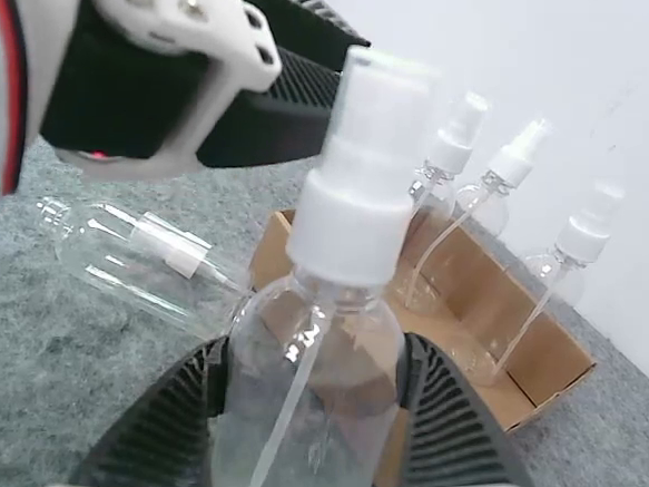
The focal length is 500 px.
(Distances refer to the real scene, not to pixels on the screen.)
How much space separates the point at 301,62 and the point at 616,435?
35.3 cm

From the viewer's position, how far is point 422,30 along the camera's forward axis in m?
0.539

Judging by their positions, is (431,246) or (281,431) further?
(431,246)

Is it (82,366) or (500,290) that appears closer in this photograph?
(82,366)

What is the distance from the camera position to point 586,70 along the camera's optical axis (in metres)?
0.434

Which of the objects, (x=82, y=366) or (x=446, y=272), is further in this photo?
(x=446, y=272)

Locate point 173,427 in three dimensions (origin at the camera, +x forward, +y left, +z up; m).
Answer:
(0.091, 0.027, -0.033)

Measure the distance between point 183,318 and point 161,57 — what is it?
0.194 m

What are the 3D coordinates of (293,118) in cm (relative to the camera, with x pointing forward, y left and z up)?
(11.6, 0.7, 2.9)

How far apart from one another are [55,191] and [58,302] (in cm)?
8.7

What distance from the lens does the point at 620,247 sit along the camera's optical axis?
433 mm

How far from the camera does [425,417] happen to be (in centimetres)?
9.9

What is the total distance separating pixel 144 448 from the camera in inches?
3.31

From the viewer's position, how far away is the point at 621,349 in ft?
1.450

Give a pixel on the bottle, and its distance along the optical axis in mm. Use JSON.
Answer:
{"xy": [311, 390], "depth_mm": 111}

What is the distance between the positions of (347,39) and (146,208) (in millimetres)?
205

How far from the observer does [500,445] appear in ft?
0.282

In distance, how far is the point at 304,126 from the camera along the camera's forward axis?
0.121m
